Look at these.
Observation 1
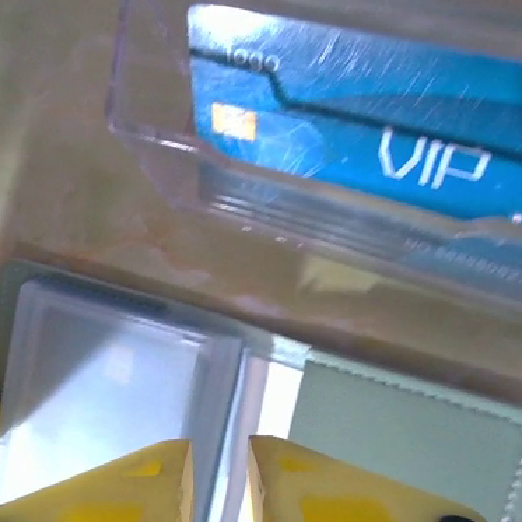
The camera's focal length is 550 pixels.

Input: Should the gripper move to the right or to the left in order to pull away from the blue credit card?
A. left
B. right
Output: A. left
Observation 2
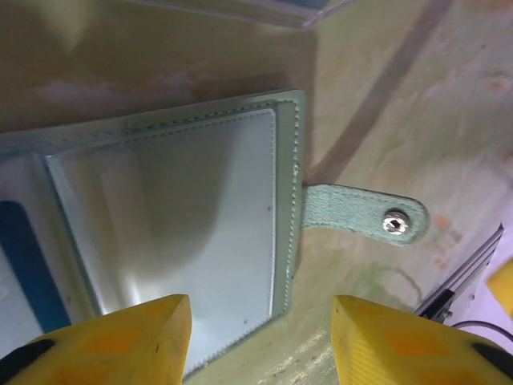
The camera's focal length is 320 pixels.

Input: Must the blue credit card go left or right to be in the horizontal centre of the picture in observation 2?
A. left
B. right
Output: B. right
